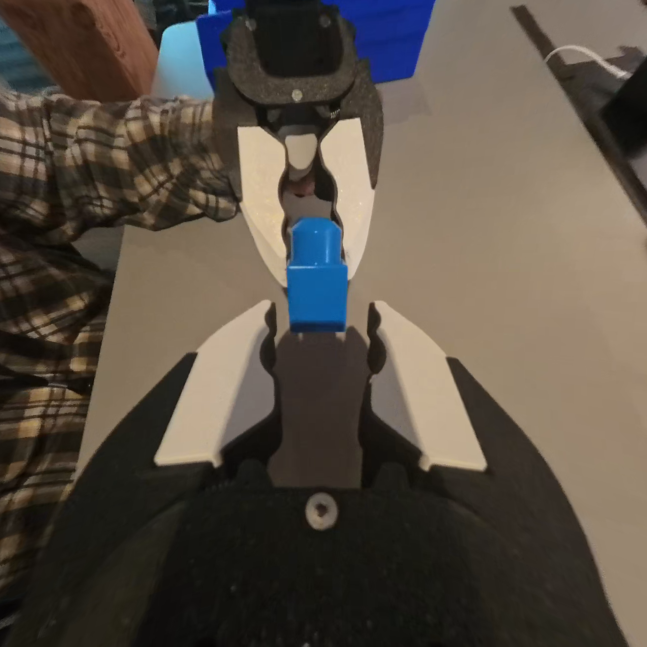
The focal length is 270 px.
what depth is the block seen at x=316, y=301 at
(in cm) 14.4 cm
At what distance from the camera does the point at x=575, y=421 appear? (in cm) 22.6 cm
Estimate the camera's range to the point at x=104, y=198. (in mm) 302 mm
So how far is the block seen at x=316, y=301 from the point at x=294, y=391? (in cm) 13.5 cm
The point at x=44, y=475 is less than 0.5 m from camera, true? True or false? True
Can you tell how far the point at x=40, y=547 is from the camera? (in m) 0.271 m
